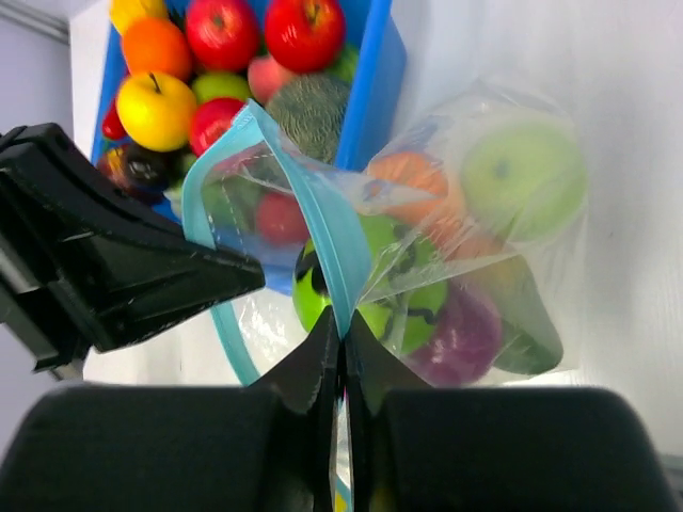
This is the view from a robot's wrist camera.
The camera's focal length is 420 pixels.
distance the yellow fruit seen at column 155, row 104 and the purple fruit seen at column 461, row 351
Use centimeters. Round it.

38 cm

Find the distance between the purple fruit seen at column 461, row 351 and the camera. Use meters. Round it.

0.26 m

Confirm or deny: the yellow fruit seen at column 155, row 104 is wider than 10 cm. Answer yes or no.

no

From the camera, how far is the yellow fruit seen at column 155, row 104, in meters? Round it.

0.42 m

